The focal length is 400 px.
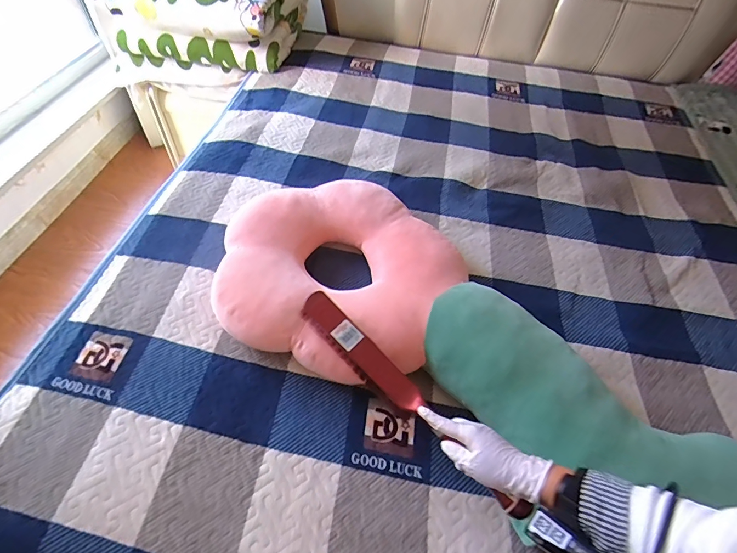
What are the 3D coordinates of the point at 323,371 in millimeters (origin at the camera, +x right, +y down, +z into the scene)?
(-84, 176, 745)

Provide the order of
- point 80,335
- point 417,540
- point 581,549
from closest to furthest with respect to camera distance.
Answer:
point 581,549 → point 417,540 → point 80,335

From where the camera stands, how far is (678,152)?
1.305 meters

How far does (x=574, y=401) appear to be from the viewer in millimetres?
680

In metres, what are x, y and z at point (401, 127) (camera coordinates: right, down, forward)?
(0.108, -0.486, 1.301)

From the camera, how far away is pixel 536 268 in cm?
98.5

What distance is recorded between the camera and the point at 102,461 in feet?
2.184

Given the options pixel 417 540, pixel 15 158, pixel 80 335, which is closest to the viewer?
pixel 417 540

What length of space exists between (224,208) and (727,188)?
1503mm

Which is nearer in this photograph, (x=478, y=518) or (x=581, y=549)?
(x=581, y=549)

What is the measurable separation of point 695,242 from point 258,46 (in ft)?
4.888

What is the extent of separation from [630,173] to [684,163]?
0.204 m

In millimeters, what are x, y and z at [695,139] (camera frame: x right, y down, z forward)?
(1098, -461, 1343)

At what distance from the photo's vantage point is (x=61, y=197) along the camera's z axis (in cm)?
181.3

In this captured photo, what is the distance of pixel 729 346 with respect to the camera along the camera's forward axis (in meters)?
0.900

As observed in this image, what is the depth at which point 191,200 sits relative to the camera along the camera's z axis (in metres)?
1.060

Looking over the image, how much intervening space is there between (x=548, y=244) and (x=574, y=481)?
2.374ft

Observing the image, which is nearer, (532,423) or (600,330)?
(532,423)

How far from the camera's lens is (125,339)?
800 millimetres

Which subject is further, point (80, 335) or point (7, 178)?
point (7, 178)

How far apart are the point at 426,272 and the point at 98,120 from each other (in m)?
1.938

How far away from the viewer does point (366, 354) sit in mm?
654

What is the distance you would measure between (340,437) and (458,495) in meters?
0.221
